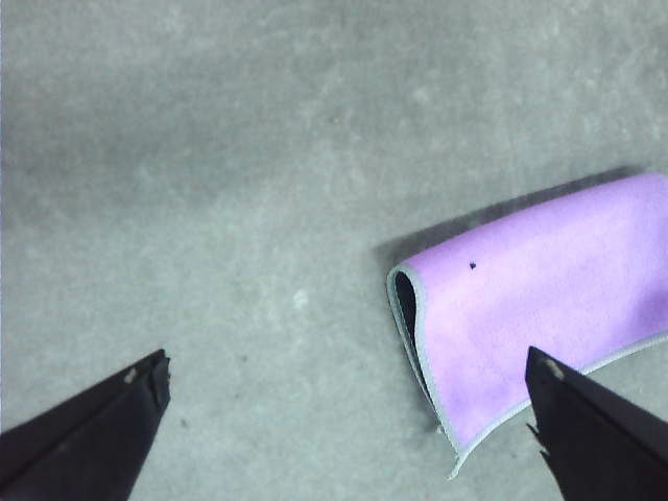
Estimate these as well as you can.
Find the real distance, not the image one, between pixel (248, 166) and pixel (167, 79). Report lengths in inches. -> About 2.3 inches.
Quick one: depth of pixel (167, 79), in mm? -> About 240 millimetres.
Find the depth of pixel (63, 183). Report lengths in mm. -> About 224 millimetres.
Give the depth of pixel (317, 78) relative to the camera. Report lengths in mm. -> About 270 millimetres.
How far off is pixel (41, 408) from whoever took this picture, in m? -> About 0.221 metres.
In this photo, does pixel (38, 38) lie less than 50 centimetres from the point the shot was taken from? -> Yes.
